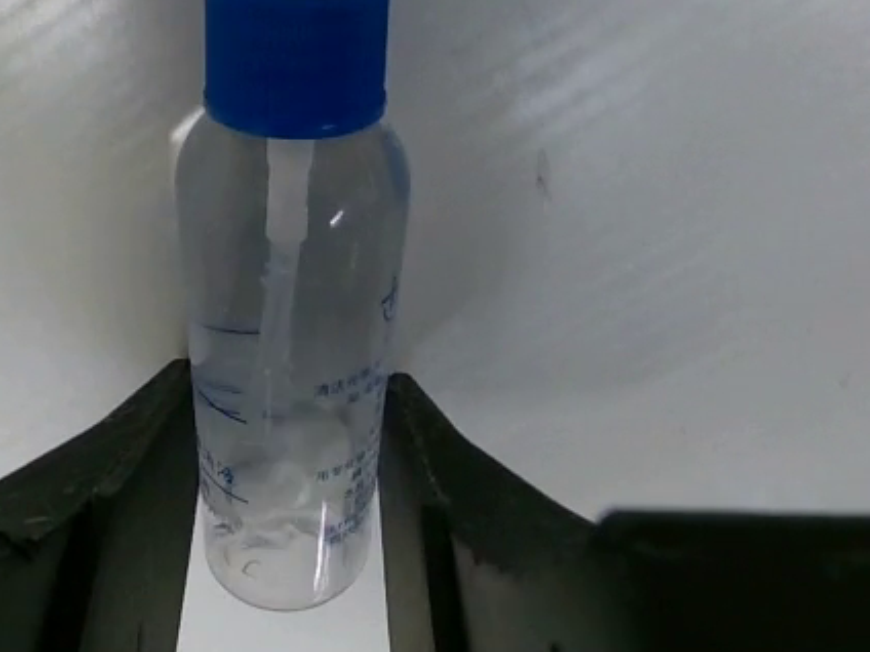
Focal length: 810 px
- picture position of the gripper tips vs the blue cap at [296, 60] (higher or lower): lower
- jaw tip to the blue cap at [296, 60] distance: 0.068 metres
